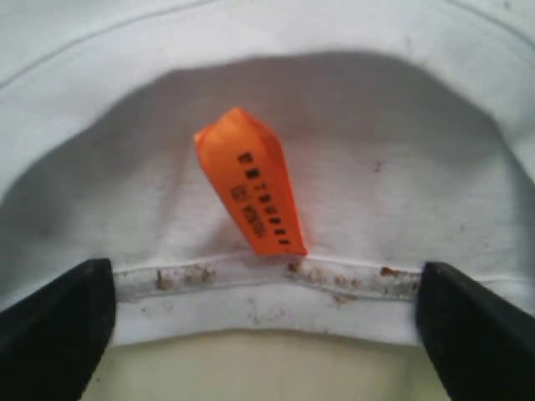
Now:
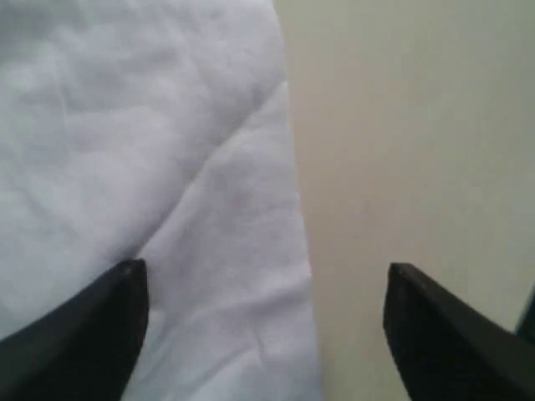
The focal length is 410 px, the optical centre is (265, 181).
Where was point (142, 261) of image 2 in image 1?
on the gripper
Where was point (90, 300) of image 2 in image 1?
on the gripper
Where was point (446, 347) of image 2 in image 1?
on the gripper
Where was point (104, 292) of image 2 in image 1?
on the gripper
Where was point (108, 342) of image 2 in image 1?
on the gripper
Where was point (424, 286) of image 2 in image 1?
on the gripper
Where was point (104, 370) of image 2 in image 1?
on the gripper
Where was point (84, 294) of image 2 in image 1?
on the gripper
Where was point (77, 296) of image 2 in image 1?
on the gripper
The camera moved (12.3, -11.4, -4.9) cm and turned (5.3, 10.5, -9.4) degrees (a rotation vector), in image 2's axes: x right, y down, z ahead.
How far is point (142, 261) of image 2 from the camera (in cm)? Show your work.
Same point in image 1: it moves with the camera, so can't triangulate
Depth ≈ 11.5 cm
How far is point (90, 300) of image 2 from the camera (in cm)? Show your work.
Same point in image 1: it moves with the camera, so can't triangulate
Depth ≈ 9.1 cm
